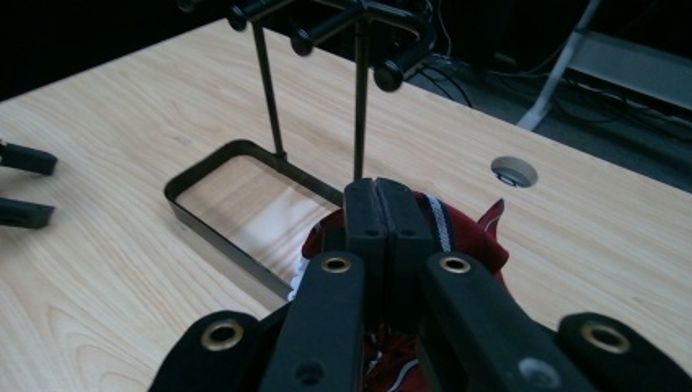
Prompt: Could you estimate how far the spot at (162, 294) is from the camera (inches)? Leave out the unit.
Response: 10.8

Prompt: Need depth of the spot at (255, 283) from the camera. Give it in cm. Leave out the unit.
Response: 28.3

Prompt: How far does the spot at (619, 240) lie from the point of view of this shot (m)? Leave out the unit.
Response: 0.325

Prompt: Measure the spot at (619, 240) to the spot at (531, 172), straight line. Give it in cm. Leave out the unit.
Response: 10.5

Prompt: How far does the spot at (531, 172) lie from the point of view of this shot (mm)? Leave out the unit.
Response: 388

